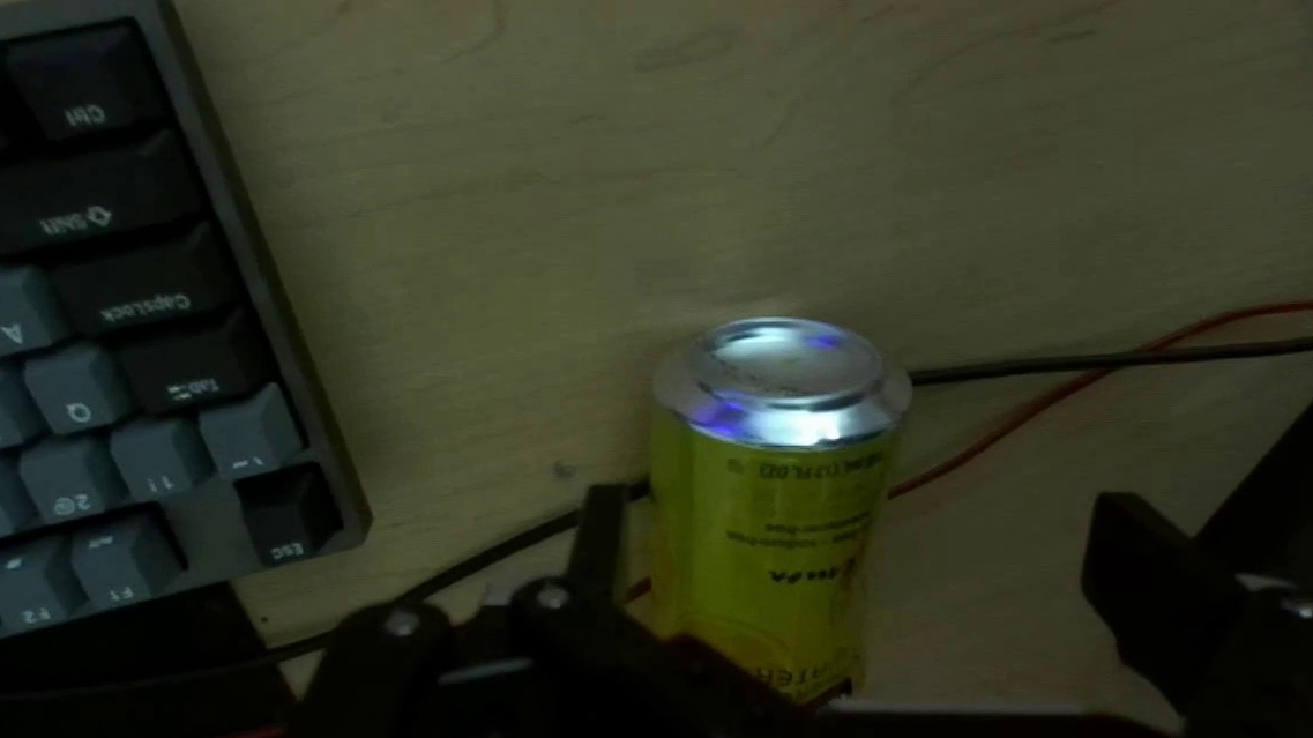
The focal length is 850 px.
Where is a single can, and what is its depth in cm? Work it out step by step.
Position in the image: (766, 527)
Edge pixels: (650, 482), (874, 523)
Size in the image = sqrt((874 - 650)^2 + (523 - 482)^2) = 228 px
Physical size: about 5.9 cm
Depth = focal length * physical size / size in the image = 850 * 5.9 / 228 = 22.0 cm
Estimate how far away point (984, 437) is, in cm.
28.6
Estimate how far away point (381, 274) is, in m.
0.219
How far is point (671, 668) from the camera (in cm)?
9.3
